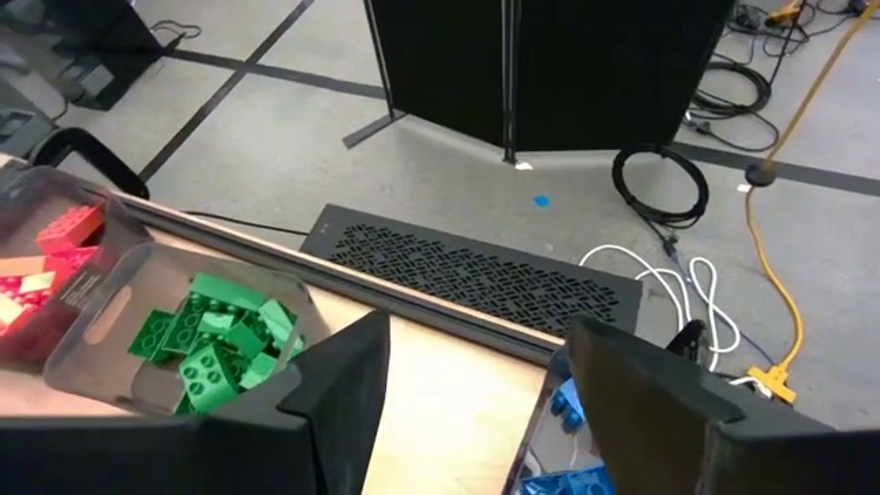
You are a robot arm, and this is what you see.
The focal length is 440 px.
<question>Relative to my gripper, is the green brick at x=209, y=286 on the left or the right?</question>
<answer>left</answer>
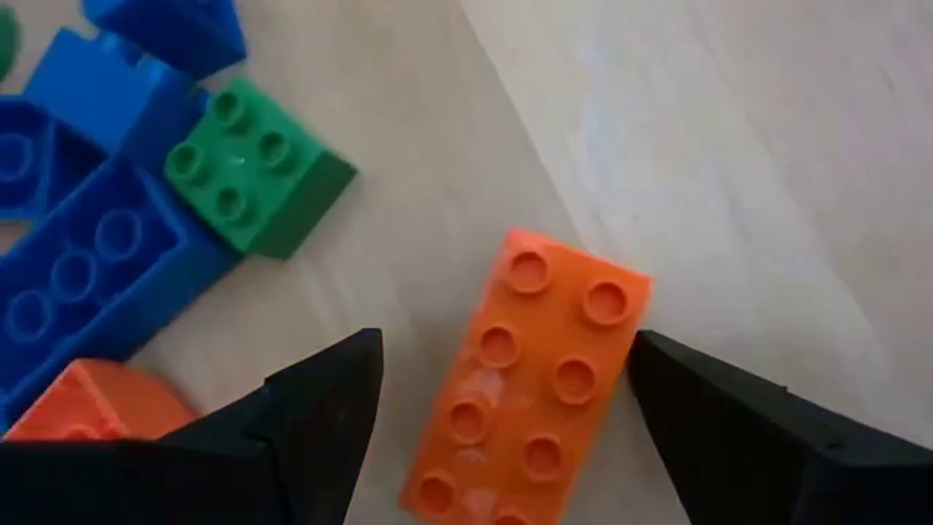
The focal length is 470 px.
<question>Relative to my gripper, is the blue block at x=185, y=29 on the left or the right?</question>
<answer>left</answer>
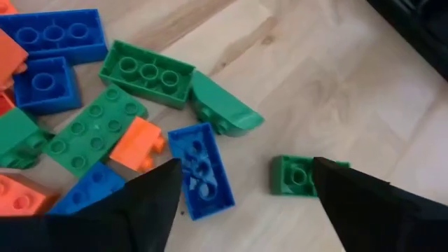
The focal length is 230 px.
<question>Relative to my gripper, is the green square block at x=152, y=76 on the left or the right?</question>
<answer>left</answer>
